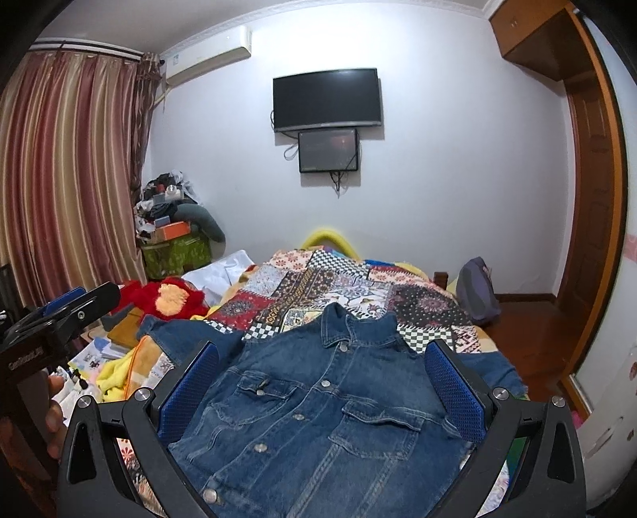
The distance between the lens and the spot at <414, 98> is 131cm.
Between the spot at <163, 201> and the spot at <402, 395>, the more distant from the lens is the spot at <163, 201>.
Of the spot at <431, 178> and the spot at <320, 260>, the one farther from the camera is the spot at <431, 178>.
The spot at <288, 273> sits 94cm from the camera.
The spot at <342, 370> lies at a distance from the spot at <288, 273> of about 54cm.
